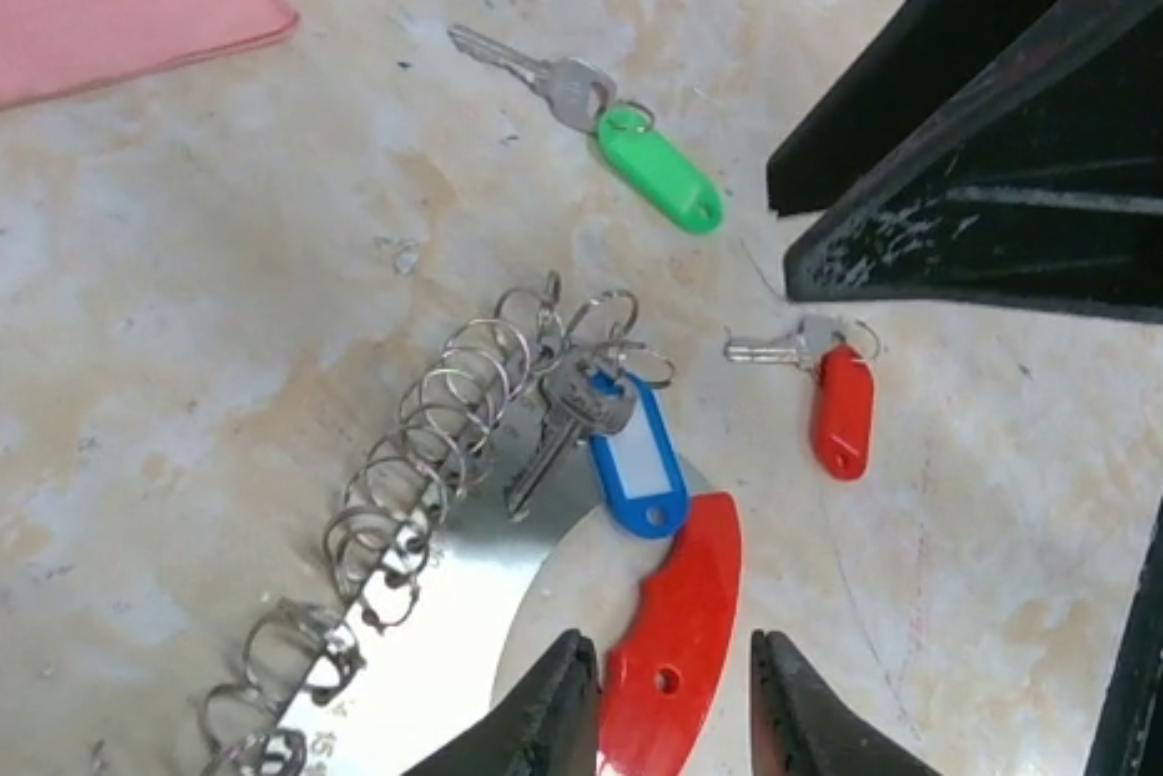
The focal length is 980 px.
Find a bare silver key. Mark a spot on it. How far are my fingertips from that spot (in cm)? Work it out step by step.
Where the fingertips would meet: at (675, 658), depth ≈ 14.9 cm
Bare silver key: at (570, 83), depth ≈ 29.7 cm
Forward = object depth − fingertip depth = 29.7 − 14.9 = 14.8 cm
Right of the fingertips ≈ -3.1 cm
Down from the fingertips ≈ -15.7 cm
Straight-line distance = √(forward² + right² + down²) = √(14.8² + (-3.1)² + (-15.7)²) = 21.8 cm
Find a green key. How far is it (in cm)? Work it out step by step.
Location: (637, 150)
Edges: (605, 113), (718, 226)
Apparent size = √((718 − 605)² + (226 − 113)²) = 160 px
Real size ≈ 4.8 cm
Depth = focal length × real size ÷ apparent size = 980 × 4.8 ÷ 160 = 29.4 cm
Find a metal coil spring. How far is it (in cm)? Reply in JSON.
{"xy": [425, 462], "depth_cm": 23.4}
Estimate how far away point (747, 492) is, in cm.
28.5
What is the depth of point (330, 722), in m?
0.204
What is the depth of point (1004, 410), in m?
0.364
